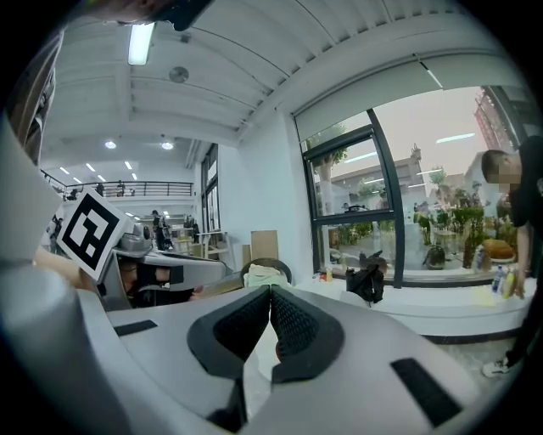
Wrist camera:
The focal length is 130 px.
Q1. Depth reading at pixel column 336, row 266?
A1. 1.4 m

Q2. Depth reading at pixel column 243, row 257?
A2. 2.2 m

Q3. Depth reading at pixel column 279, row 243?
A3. 1.6 m

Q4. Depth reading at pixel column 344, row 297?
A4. 0.9 m

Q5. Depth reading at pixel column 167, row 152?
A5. 4.7 m

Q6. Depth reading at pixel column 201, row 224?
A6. 5.5 m

